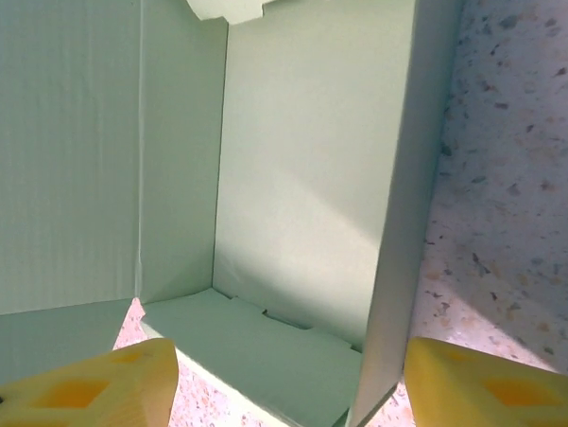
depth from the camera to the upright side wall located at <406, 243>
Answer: 3.9 inches
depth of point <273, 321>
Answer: 6.0 inches
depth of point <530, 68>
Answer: 3.7 inches
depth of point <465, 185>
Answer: 4.2 inches
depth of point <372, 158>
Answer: 4.9 inches
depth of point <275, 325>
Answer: 5.9 inches
